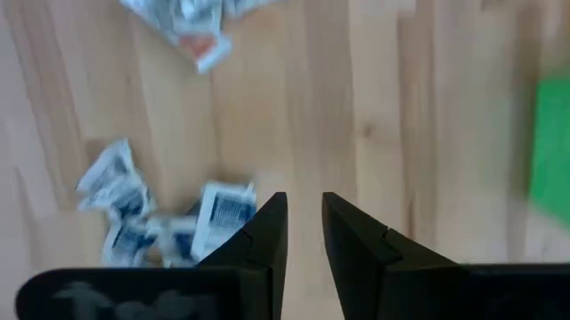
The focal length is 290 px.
1. how far ahead along the gripper direction is the blue-print packet at (223,213)
Measure in centimeters. Answer in a sentence.
Moving straight along its axis, the tool tip reaches the level of the blue-print packet at (223,213) after 6.3 centimeters.
2. how far should the hand go to the side and up or down to be in front of the blue-print packet at (223,213)
Measure in centimeters. Answer in a sentence.
Before approaching the blue-print packet at (223,213), the arm must first move 4.9 centimeters to the left and 4.2 centimeters down.
